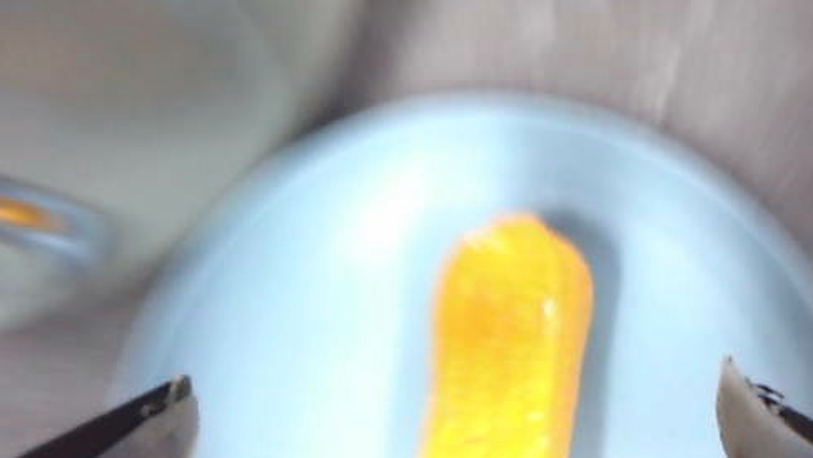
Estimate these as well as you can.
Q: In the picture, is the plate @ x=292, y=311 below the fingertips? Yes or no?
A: No
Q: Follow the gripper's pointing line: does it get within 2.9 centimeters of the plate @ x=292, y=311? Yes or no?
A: No
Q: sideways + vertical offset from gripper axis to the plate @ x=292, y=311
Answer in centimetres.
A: 5.3 centimeters to the left, 3.0 centimeters down
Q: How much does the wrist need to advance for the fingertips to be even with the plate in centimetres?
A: 9.7 centimeters
